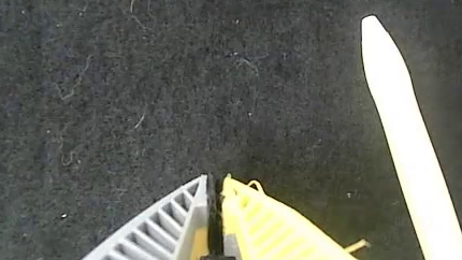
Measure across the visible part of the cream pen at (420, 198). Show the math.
True span ≈ 1.3 cm
Endpoints: (406, 203), (447, 189)
Span in the image = √((447 - 406)² + (203 - 189)²) = 43 px
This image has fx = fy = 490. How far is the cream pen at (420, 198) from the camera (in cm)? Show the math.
Depth = focal length · true span / span in the image = 490 · 1.3 / 43 = 14.8 cm
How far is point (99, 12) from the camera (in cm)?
18.1
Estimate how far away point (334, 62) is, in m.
0.174
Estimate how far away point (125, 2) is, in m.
0.181
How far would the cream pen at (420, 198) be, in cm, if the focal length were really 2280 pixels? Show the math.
Depth = focal length · true span / span in the image = 2280 · 1.3 / 43 = 68.9 cm
